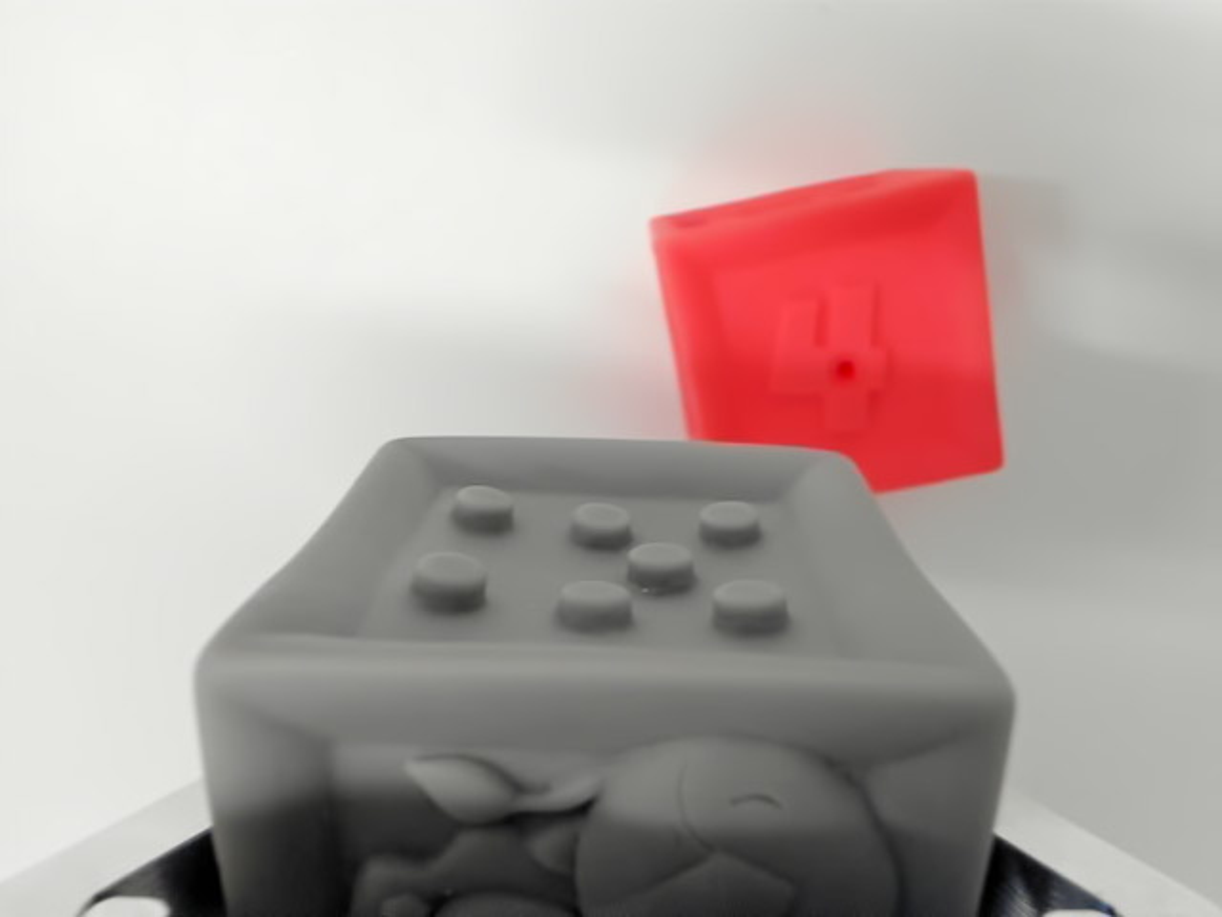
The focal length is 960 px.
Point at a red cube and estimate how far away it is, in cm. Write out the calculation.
Pixel: (829, 304)
Endpoints: (679, 365), (988, 313)
Apparent size = sqrt((988 - 679)^2 + (365 - 313)^2) = 313 px
Physical size: about 5.5 cm
Depth = focal length * physical size / apparent size = 960 * 5.5 / 313 = 16.9 cm
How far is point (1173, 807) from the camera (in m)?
0.258
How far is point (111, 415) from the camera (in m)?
0.230
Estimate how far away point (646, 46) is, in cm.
20.6
